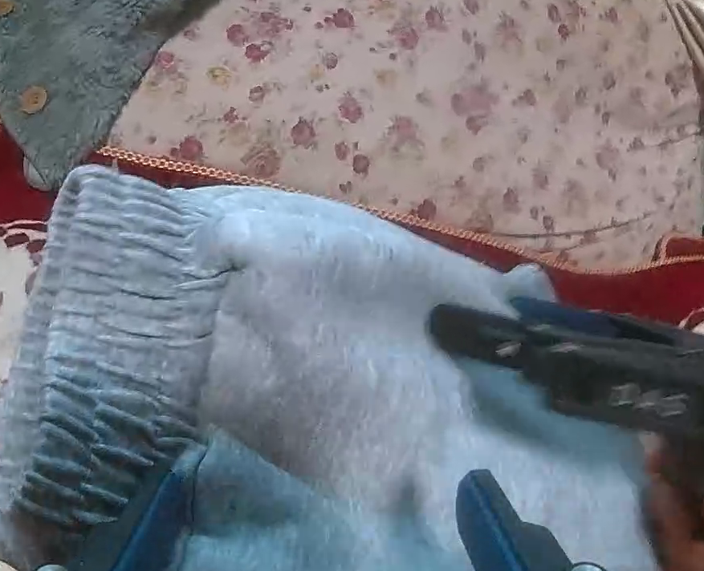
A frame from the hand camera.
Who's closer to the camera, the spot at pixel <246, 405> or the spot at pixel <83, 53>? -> the spot at pixel <246, 405>
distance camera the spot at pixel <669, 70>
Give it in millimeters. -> 623 mm
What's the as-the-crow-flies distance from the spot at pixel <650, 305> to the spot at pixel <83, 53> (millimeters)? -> 753 mm
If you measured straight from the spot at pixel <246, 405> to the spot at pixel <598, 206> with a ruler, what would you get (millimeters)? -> 645 mm
